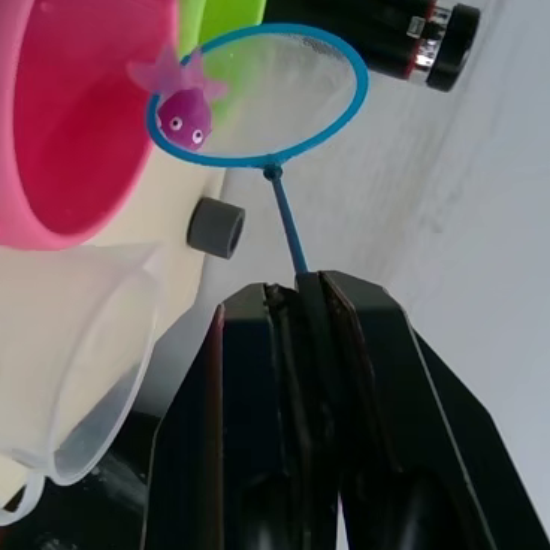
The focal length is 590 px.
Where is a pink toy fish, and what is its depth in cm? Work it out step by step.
Location: (186, 91)
Edge pixels: (163, 53), (208, 134)
Apparent size = √((208 - 163)² + (134 - 53)²) = 93 px
True size ≈ 2.9 cm
Distance from the camera = focal length × true size / apparent size = 590 × 2.9 / 93 = 18.4 cm
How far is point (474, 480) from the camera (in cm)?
6.0
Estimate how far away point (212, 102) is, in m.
0.200
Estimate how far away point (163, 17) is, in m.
0.198
